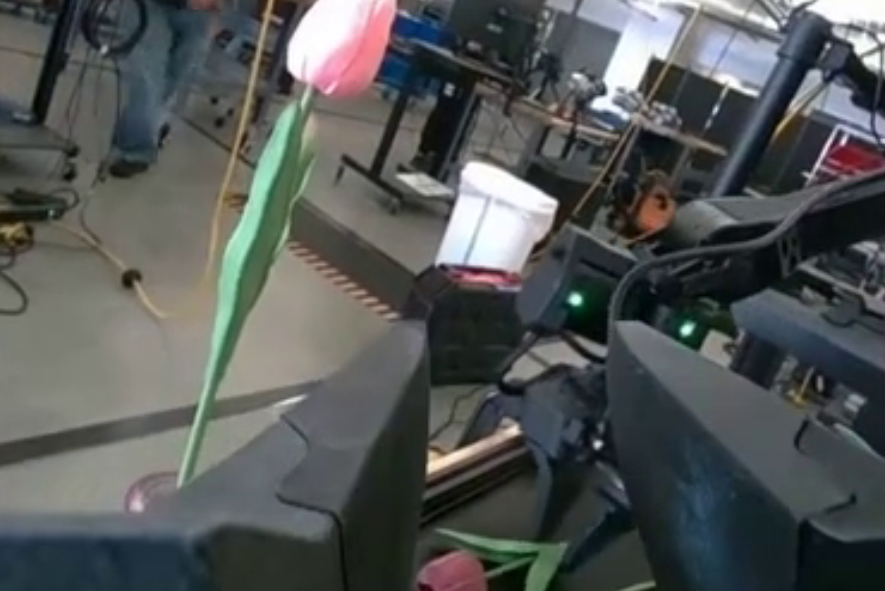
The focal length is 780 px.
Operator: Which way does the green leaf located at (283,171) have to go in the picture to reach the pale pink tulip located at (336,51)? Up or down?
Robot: up
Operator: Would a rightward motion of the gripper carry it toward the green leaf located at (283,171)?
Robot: no
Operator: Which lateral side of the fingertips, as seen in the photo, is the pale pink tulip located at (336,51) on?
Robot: left
